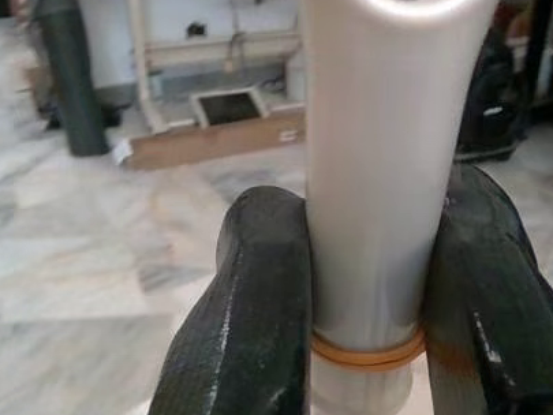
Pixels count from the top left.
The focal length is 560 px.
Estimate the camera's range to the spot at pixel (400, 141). 6.9cm, roughly.
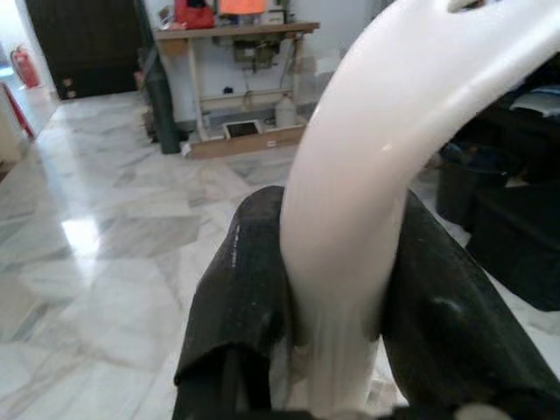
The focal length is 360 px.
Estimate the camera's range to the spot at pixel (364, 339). 7.5cm, roughly.
